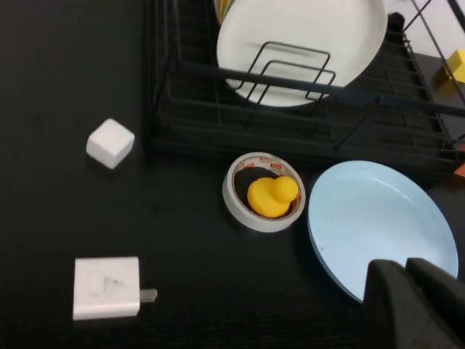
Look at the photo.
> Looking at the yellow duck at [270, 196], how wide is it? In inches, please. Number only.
2.2
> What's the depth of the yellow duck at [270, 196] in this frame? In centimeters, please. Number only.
49.7
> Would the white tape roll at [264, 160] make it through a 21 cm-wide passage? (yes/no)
Yes.
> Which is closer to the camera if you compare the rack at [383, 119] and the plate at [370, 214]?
plate
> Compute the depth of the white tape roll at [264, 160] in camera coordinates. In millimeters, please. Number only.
538
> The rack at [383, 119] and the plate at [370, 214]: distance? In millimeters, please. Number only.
179
